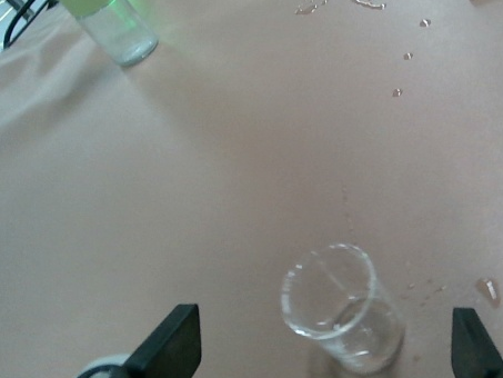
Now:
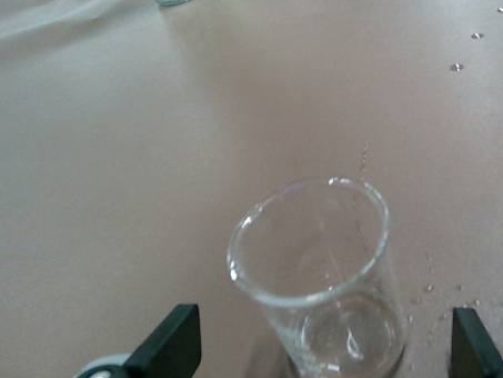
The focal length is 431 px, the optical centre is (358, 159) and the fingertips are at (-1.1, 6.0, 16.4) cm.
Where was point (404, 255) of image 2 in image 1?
[389, 265]
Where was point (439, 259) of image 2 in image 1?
[413, 263]
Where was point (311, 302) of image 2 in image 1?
[343, 332]
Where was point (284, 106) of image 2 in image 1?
[269, 156]
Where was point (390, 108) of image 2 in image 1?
[353, 143]
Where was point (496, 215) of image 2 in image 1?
[446, 221]
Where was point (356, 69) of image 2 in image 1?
[318, 109]
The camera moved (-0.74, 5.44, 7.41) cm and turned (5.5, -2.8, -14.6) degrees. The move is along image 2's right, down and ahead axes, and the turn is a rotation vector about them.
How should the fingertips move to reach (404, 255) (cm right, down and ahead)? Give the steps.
In image 1: (389, 265)
Lens distortion: small
With the camera's turn undone = (389, 265) rotated by (-5.5, 2.8, 14.6) degrees = (377, 317)
Disparity in y = 317 - 255 = 62 px
Pixels from centre = 317 - 159 = 158 px
Depth = (focal length * move down - pixels from centre * move ahead) / disparity = (431 * 5.44 - 158 * 7.41) / 62 = (2344.64 - 1170.78) / 62 = 1173.86 / 62 = 18.9 cm
Right of the camera = (x - centre x) * depth / focal length = (404 - 358) * 18.9 / 431 = 2.0 cm
Down from the camera = (y - centre y) * depth / focal length = (255 - 159) * 18.9 / 431 = 4.2 cm
From the fingertips = (right, down, depth) - fingertips = (2.0, 4.2, 18.9) - (-1.1, 6.0, 16.4) = (3.1, -1.8, 2.5) cm
Would the fingertips close on that exact spot? no
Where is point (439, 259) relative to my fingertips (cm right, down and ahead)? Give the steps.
In image 1: (413, 263)
Lens distortion: small
With the camera's turn undone = (413, 263) rotated by (-5.5, 2.8, 14.6) degrees = (402, 322)
Disparity in y = 322 - 259 = 63 px
Pixels from centre = 322 - 159 = 163 px
Depth = (focal length * move down - pixels from centre * move ahead) / disparity = (431 * 5.44 - 163 * 7.41) / 63 = (2344.64 - 1207.83) / 63 = 1136.81 / 63 = 18.0 cm
Right of the camera = (x - centre x) * depth / focal length = (439 - 358) * 18.0 / 431 = 3.4 cm
Down from the camera = (y - centre y) * depth / focal length = (259 - 159) * 18.0 / 431 = 4.2 cm
From the fingertips = (right, down, depth) - fingertips = (3.4, 4.2, 18.0) - (-1.1, 6.0, 16.4) = (4.5, -1.8, 1.6) cm
Would the fingertips close on that exact spot? no
